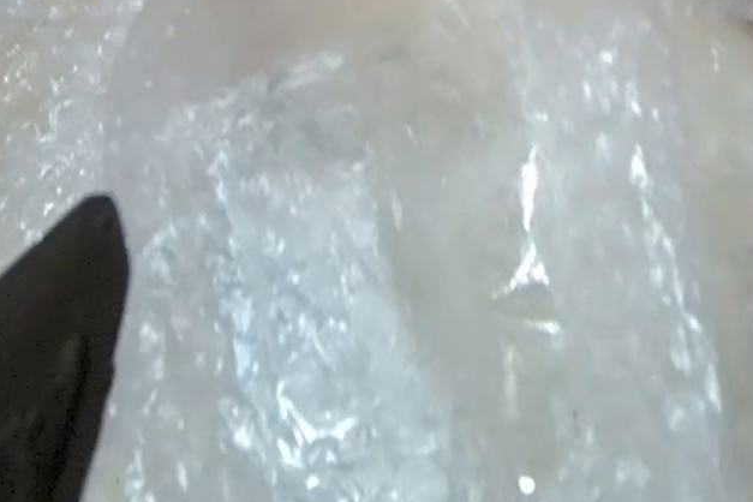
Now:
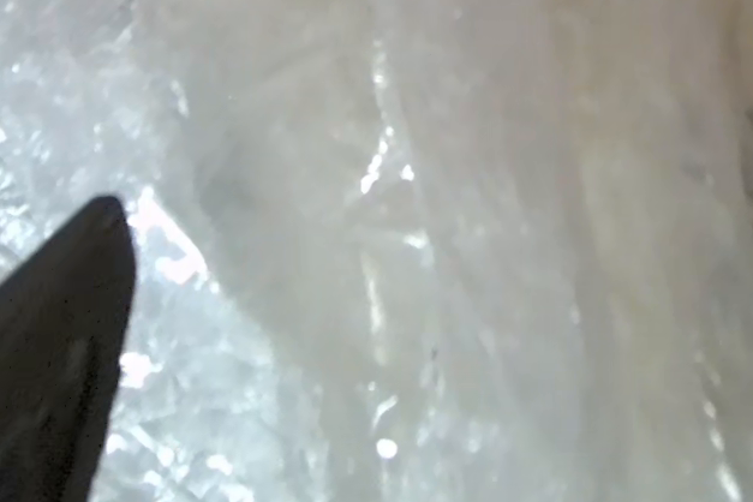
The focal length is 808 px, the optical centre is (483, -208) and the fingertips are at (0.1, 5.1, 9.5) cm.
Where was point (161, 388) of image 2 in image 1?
[355, 436]
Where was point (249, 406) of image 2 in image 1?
[428, 450]
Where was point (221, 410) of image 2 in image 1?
[404, 453]
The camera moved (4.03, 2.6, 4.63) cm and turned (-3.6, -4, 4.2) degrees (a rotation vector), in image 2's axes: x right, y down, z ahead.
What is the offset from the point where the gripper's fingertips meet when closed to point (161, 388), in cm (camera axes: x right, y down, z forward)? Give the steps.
Same point in image 1: (355, 436)
Lens distortion: small
Without the rotation = (355, 436) rotated by (3.6, 4, -4.2) degrees = (460, 358)
Shift in x = 460 - 161 = 299 px
Pixels from centre = 460 - 483 = -23 px
Depth = (focal length * move right - pixels from centre * move ahead) / shift = (808 * 4.03 - (-23) * 4.63) / 299 = (3256.24 - (-106.49)) / 299 = 3362.73 / 299 = 11.2 cm
Right of the camera ≈ -4.5 cm
Down from the camera ≈ 7.7 cm
From the fingertips = (right, down, depth) - fingertips = (-4.5, 7.7, 11.2) - (0.1, 5.1, 9.5) = (-4.6, 2.6, 1.7) cm
Would the fingertips close on that exact spot? no
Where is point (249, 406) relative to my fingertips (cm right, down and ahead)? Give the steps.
Same point in image 1: (428, 450)
Lens distortion: small
Without the rotation = (428, 450) rotated by (3.6, 4, -4.2) degrees = (530, 370)
Shift in x = 530 - 249 = 281 px
Pixels from centre = 530 - 483 = 47 px
Depth = (focal length * move right - pixels from centre * move ahead) / shift = (808 * 4.03 - 47 * 4.63) / 281 = (3256.24 - 217.61) / 281 = 3038.63 / 281 = 10.8 cm
Right of the camera ≈ -3.2 cm
Down from the camera ≈ 7.7 cm
From the fingertips = (right, down, depth) - fingertips = (-3.2, 7.7, 10.8) - (0.1, 5.1, 9.5) = (-3.3, 2.6, 1.3) cm
Would the fingertips close on that exact spot? no
